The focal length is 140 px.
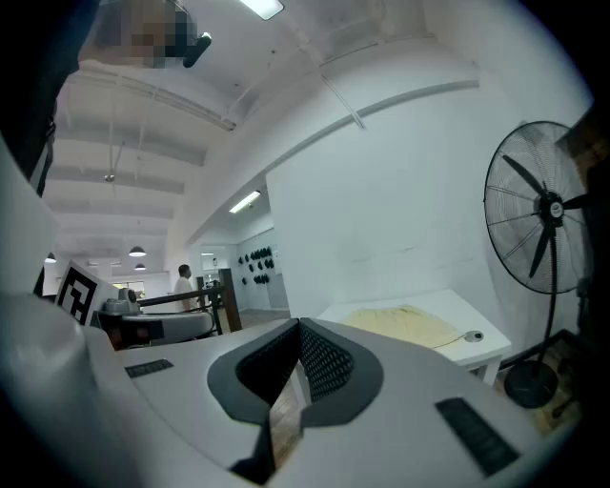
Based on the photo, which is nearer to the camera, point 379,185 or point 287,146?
point 379,185

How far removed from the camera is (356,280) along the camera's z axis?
937mm

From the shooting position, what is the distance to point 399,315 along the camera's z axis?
1.694 feet

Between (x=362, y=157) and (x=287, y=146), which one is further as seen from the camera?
(x=287, y=146)

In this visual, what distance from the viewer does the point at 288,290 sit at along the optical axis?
1.250 m

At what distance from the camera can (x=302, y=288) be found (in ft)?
3.839

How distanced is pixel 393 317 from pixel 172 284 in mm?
5554

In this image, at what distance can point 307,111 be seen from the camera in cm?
105.3

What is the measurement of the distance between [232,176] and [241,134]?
0.644m

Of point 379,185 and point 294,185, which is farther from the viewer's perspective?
point 294,185

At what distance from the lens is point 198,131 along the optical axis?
1753mm

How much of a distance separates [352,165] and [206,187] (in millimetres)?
2462

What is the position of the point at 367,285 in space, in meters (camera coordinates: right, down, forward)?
(0.418, 0.262, 0.898)

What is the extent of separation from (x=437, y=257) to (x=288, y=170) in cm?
134.1

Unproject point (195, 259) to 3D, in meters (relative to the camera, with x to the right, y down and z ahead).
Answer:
(-3.143, 0.395, 3.607)

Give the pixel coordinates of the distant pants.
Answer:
[405,324]

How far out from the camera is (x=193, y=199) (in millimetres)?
2580

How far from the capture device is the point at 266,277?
398.0 centimetres
